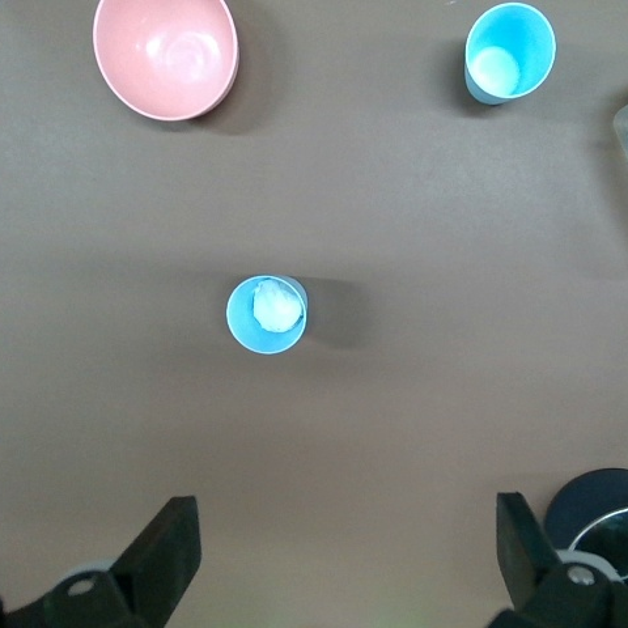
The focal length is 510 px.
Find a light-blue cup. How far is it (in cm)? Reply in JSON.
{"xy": [262, 340], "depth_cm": 54.2}
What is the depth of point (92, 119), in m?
0.54
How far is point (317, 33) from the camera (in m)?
0.52
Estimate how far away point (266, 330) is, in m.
0.57
